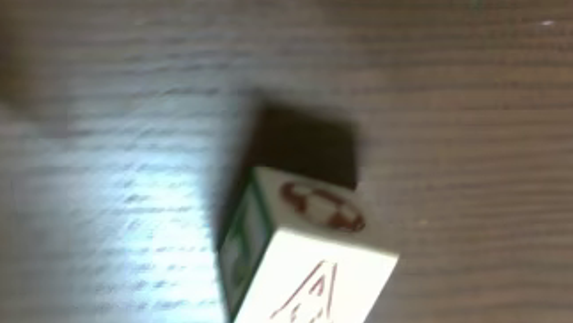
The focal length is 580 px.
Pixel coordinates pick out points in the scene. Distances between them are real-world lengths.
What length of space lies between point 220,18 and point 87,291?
8.0cm

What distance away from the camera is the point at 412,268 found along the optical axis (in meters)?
0.17

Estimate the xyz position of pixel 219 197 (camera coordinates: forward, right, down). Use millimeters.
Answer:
(147, -17, 9)

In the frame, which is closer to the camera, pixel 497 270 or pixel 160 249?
pixel 160 249

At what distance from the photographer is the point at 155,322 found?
0.523ft

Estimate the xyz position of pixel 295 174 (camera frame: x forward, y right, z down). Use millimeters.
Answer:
(149, 2, 4)

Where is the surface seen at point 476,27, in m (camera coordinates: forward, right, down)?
(0.143, 0.045, -0.031)

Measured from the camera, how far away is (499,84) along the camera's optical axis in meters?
0.15

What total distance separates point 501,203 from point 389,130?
1.75 inches

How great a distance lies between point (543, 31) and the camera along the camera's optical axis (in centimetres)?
14.8

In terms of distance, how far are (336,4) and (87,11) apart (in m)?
0.05

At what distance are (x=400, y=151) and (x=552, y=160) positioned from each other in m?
0.05

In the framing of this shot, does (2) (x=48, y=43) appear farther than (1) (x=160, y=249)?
No

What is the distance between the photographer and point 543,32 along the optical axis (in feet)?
0.48

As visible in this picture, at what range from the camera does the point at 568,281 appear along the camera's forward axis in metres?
0.19

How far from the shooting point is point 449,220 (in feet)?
0.55

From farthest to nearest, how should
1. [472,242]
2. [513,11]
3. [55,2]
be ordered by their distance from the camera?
[472,242], [513,11], [55,2]

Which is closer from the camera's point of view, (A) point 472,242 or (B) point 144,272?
(B) point 144,272

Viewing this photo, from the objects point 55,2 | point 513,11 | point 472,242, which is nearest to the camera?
point 55,2

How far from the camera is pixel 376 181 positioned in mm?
156

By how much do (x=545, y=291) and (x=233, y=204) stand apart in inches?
4.32

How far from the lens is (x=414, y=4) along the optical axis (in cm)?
13.7
